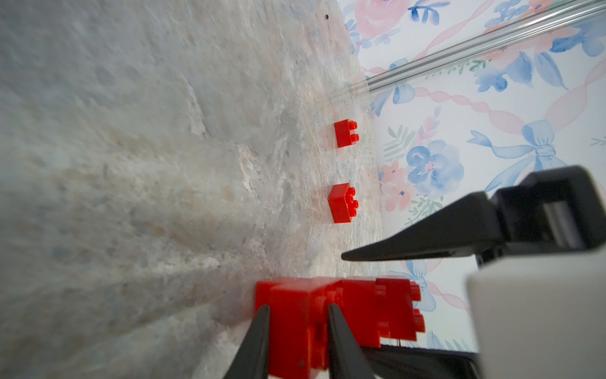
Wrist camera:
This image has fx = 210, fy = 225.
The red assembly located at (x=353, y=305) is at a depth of 11.9 centimetres.
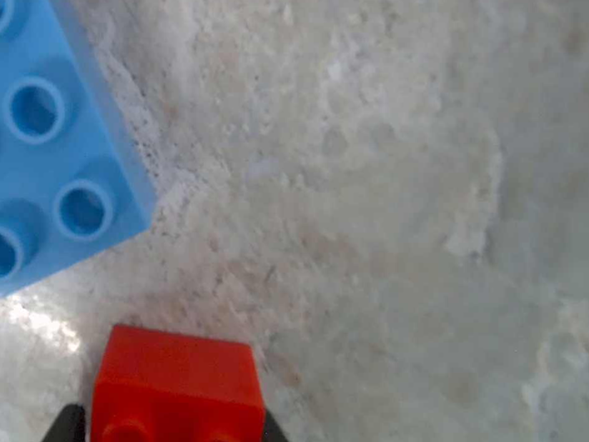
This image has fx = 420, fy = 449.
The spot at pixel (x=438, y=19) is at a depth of 8.9 centimetres.
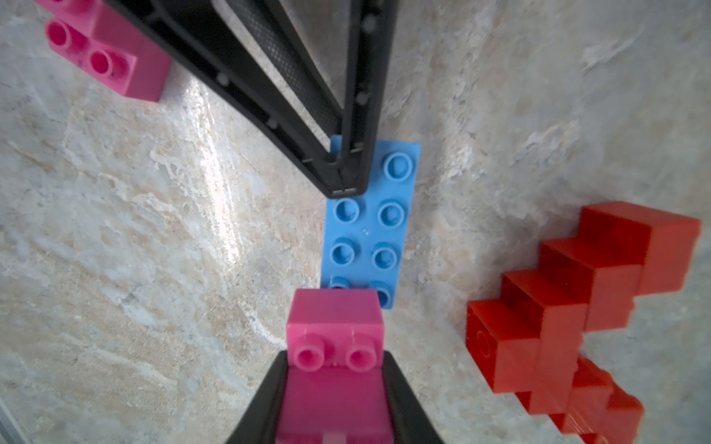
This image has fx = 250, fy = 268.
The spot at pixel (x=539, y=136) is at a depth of 12.2 centimetres.
